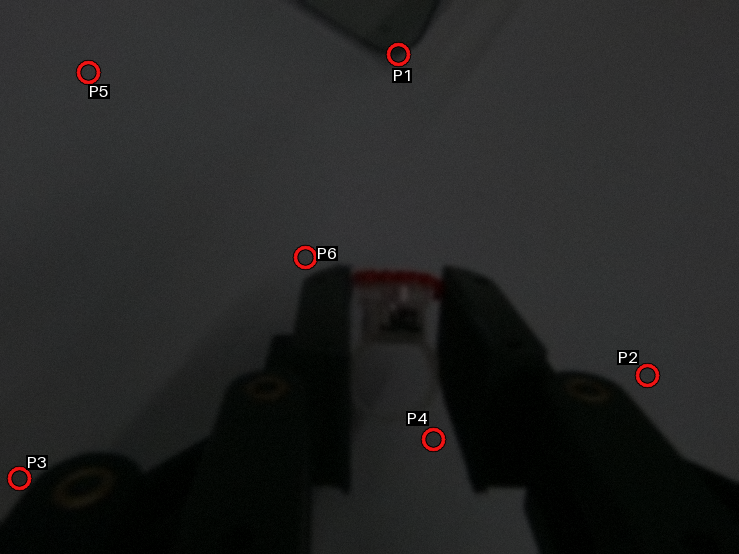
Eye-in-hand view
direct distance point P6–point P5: 0.087 metres.
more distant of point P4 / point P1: Point P1.
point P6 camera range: 0.145 metres.
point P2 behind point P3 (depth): 0.057 metres.
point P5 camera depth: 0.147 metres.
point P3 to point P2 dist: 0.176 metres.
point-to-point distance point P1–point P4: 0.137 metres.
